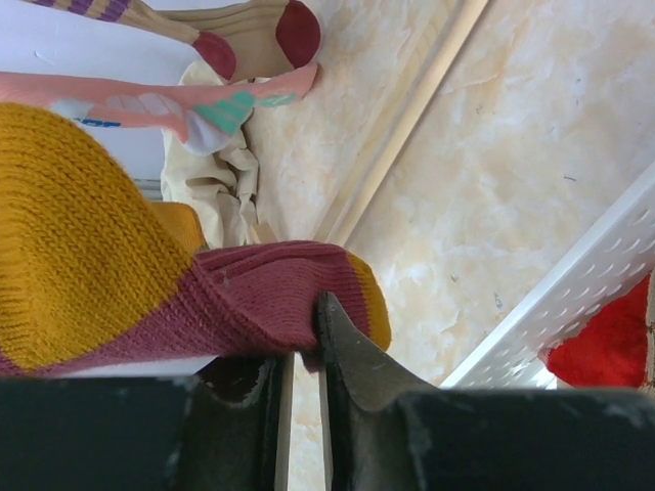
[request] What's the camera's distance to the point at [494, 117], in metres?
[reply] 0.305
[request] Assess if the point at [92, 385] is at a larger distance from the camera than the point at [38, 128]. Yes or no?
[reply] no
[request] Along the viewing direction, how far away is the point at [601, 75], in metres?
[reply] 0.251
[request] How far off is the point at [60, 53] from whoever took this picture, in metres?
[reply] 0.517
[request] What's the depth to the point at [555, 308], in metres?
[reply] 0.209
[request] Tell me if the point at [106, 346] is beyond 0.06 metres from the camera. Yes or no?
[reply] yes
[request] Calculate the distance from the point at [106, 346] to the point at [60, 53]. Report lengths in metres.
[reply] 0.575
